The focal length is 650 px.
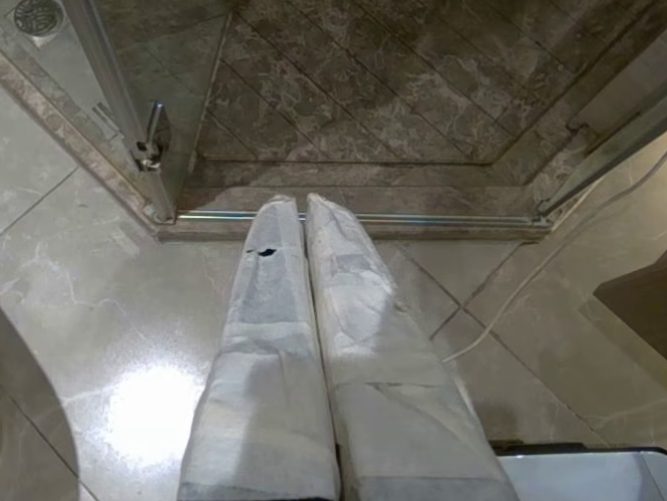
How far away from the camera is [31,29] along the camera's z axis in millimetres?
1113

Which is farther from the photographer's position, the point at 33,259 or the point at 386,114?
the point at 386,114

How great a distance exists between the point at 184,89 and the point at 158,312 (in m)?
0.361

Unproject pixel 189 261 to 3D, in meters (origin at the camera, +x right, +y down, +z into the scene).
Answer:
(-0.237, 0.018, 1.045)

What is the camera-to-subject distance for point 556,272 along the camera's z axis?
1.110 meters

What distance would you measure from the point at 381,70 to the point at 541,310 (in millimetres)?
479

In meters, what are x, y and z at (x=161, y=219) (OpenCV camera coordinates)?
(-0.272, -0.049, 1.007)

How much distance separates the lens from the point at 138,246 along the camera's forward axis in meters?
1.041

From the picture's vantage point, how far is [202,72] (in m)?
0.975

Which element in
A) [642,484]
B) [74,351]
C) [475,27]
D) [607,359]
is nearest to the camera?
[642,484]

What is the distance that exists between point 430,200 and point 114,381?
0.582m

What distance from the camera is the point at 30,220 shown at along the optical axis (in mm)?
1030

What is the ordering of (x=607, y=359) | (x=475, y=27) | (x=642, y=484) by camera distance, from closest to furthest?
(x=642, y=484)
(x=607, y=359)
(x=475, y=27)

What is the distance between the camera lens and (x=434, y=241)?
1.101 meters

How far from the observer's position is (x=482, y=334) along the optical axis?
1068 mm

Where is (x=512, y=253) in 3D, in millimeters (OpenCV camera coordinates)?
(284, 5, 1110)

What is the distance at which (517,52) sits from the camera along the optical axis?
119.3cm

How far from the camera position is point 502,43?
1.195m

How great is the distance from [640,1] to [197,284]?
3.081 ft

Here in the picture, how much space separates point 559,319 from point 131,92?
768 millimetres

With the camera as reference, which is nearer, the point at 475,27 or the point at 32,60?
the point at 32,60

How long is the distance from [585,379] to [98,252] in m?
0.793
